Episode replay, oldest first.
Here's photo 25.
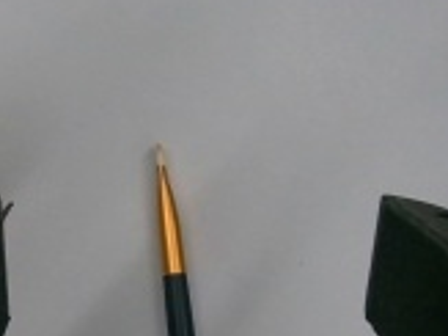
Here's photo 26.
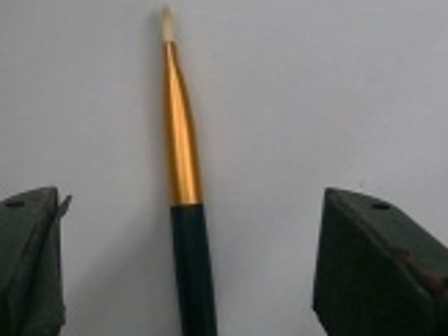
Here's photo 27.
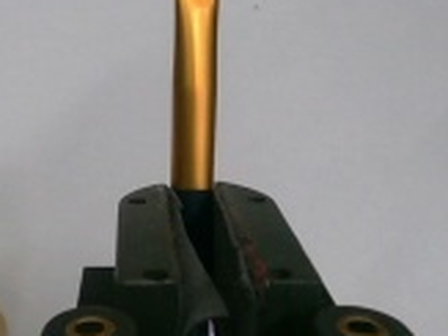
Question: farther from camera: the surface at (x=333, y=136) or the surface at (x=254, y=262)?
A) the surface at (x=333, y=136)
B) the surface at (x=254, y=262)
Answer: A)

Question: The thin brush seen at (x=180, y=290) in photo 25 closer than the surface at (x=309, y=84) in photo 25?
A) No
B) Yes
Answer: B)

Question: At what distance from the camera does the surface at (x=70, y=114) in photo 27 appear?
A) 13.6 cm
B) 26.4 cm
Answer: B)

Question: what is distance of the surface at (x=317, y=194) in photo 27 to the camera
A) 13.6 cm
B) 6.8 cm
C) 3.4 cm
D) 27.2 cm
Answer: D)

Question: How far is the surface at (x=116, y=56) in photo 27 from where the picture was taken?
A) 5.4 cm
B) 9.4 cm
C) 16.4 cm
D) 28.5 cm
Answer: D)

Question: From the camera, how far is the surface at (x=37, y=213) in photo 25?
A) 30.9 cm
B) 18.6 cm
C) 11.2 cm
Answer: B)

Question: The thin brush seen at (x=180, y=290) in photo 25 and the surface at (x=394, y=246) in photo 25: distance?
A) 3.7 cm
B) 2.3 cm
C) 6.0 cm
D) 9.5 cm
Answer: D)

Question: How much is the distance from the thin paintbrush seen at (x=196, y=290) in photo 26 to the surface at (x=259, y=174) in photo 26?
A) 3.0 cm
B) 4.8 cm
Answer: A)

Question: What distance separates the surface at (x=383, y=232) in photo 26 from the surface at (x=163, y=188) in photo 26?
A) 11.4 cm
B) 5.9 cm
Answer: B)

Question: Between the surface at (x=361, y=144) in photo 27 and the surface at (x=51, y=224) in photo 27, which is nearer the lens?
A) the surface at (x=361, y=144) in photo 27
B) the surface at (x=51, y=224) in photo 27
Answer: B)

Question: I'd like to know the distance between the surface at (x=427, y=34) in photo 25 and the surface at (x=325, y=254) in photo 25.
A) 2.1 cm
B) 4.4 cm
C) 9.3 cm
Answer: C)

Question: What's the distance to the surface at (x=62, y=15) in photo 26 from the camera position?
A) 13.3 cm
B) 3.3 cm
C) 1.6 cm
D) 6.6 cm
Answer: A)

